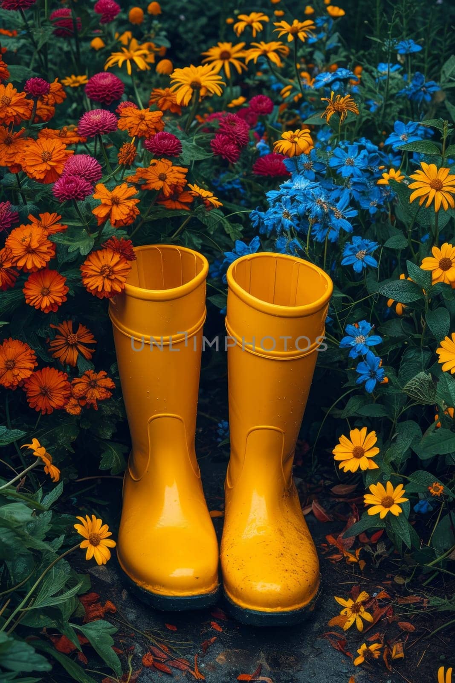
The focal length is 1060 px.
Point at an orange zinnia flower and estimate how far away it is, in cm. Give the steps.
Pixel: (161, 177)
Edges: (131, 176), (185, 178)
Size in the image = sqrt((185 - 131)^2 + (178 - 176)^2) = 54 px
True size ≈ 5.8 cm
Distance from the camera = focal length * true size / size in the image = 1060 * 5.8 / 54 = 113.9 cm
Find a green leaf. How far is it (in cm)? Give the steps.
Pixel: (102, 641)
Edges: (90, 621), (120, 675)
Size in the image = sqrt((120 - 90)^2 + (675 - 621)^2) = 62 px
True size ≈ 5.9 cm
Distance from the camera = focal length * true size / size in the image = 1060 * 5.9 / 62 = 100.9 cm
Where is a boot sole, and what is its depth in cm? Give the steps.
Pixel: (172, 599)
Edges: (123, 582), (217, 601)
Size in the image = sqrt((217 - 123)^2 + (601 - 582)^2) = 96 px
True size ≈ 9.7 cm
Distance from the camera = focal length * true size / size in the image = 1060 * 9.7 / 96 = 107.1 cm
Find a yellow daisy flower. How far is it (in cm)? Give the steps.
Pixel: (195, 83)
Edges: (170, 87), (220, 78)
Size in the image = sqrt((220 - 170)^2 + (87 - 78)^2) = 51 px
True size ≈ 5.8 cm
Distance from the camera = focal length * true size / size in the image = 1060 * 5.8 / 51 = 120.5 cm
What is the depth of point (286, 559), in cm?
109.8
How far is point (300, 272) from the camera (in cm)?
115.2
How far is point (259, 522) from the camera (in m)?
1.126
